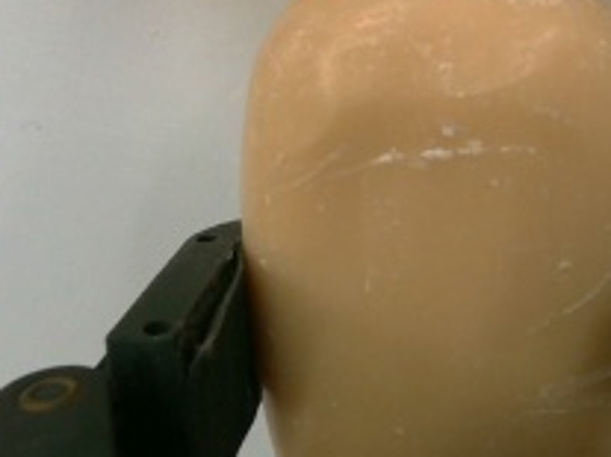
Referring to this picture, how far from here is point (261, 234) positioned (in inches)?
3.32

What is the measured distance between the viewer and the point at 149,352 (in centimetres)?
7.0

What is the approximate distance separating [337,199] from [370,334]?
1.7 cm

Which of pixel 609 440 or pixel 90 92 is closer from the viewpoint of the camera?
pixel 609 440

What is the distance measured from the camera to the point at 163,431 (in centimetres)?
7.1

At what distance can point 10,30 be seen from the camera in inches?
7.41

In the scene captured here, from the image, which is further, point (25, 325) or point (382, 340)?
point (25, 325)

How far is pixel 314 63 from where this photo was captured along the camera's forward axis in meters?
0.08

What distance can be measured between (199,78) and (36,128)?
0.156ft

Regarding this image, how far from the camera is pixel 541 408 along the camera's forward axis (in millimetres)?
77

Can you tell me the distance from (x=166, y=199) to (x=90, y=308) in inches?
1.42

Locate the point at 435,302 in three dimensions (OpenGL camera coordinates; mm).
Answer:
(16, -9, -75)

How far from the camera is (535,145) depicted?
7.0 cm

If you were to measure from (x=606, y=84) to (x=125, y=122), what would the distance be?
5.42 inches

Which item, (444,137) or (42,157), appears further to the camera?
(42,157)

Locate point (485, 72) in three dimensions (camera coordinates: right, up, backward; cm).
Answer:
(2.0, 1.8, -7.0)

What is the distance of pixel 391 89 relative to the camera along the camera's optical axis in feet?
0.23

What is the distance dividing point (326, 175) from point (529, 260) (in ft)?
0.09

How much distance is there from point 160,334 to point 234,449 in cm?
2.0

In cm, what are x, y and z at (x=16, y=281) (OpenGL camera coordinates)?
(-7.8, -1.4, -18.7)

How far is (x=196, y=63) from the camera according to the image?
17.6 centimetres
